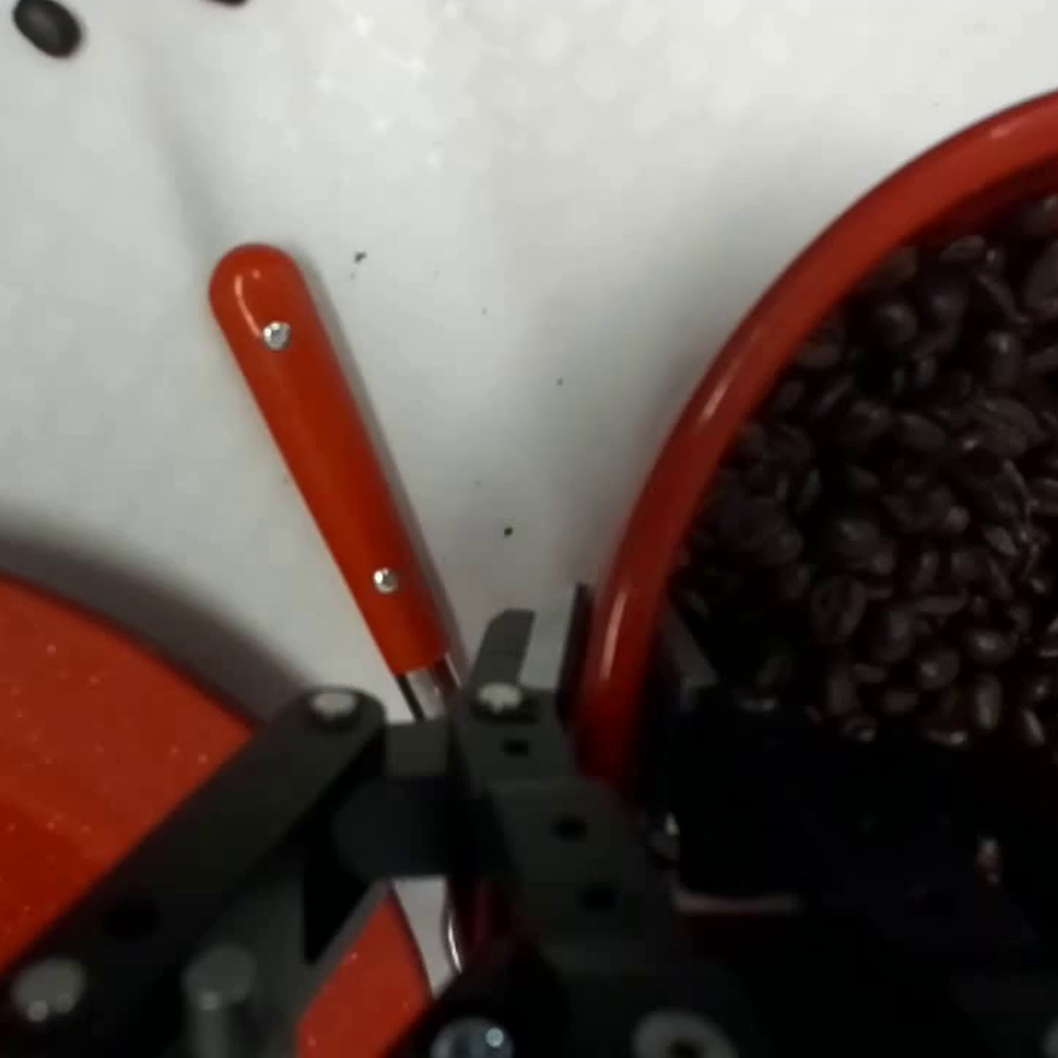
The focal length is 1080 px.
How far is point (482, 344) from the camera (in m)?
0.209
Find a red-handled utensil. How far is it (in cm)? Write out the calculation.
Position in the image: (337, 457)
Edges: (239, 248), (422, 672)
Size in the image = sqrt((422 - 239)^2 + (672 - 248)^2) = 462 px
Actual size: about 8.6 cm
Distance = focal length * actual size / size in the image = 1080 * 8.6 / 462 = 20.1 cm
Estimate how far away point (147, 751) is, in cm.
19.6
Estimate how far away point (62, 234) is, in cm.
19.4
